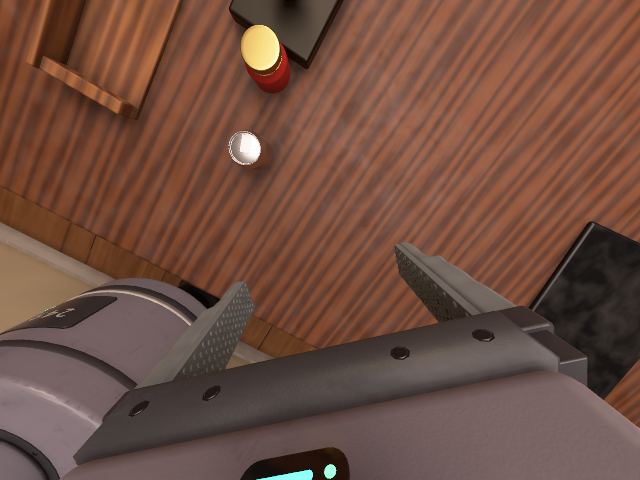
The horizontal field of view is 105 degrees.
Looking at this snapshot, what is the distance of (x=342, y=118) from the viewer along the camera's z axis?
1.341 ft

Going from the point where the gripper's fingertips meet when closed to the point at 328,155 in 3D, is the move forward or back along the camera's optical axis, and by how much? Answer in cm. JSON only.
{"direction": "forward", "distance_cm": 23.9}

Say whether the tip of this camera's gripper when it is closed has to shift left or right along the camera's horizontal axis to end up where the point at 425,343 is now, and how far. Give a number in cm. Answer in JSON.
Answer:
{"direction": "right", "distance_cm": 2.5}

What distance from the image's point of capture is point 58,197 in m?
0.442

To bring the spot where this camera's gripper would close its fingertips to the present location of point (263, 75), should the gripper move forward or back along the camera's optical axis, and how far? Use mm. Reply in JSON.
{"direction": "forward", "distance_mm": 154}

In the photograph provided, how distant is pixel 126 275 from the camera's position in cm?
134.8

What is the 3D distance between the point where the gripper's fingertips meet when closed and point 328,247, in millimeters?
280

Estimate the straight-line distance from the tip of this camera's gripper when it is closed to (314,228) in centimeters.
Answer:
27.5

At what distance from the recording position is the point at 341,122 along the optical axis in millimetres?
410

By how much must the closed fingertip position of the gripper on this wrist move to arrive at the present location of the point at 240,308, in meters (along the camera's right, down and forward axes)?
(-0.054, 0.017, -0.021)

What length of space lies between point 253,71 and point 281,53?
44 mm

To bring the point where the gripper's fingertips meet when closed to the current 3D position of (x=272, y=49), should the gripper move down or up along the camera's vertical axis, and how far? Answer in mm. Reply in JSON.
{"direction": "up", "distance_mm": 270}

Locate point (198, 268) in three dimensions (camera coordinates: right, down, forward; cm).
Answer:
(-23.2, 5.4, 47.4)

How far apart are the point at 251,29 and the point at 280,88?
83mm

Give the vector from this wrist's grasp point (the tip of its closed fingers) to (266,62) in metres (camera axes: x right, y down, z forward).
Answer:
(-0.070, -0.256, 0.136)

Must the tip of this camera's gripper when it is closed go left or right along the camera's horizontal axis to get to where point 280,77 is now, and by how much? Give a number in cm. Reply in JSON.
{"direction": "left", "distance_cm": 5.8}

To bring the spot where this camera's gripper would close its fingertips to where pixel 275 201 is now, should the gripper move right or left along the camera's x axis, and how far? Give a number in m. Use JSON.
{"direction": "left", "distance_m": 0.081}

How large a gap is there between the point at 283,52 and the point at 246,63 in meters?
0.058

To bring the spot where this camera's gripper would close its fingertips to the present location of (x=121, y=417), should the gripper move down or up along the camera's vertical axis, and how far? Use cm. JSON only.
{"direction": "down", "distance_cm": 1.9}

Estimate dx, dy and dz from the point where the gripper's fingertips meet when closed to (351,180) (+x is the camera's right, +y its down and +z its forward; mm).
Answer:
(53, -131, 250)
